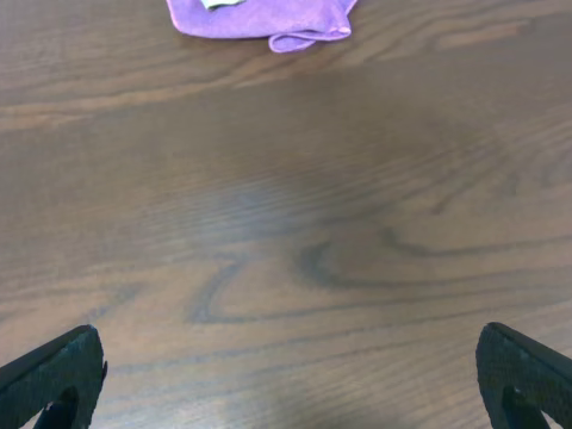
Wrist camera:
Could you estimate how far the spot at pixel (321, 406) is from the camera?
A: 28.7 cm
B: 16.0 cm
A: 28.7 cm
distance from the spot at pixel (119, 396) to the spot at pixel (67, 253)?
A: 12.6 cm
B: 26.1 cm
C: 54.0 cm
A: 12.6 cm
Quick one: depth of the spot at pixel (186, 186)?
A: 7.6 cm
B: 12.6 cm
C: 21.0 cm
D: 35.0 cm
D: 35.0 cm
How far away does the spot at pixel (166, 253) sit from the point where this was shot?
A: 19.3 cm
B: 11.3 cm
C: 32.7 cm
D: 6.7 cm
C: 32.7 cm
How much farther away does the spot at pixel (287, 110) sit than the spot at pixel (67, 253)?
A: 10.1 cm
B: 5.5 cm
B: 5.5 cm
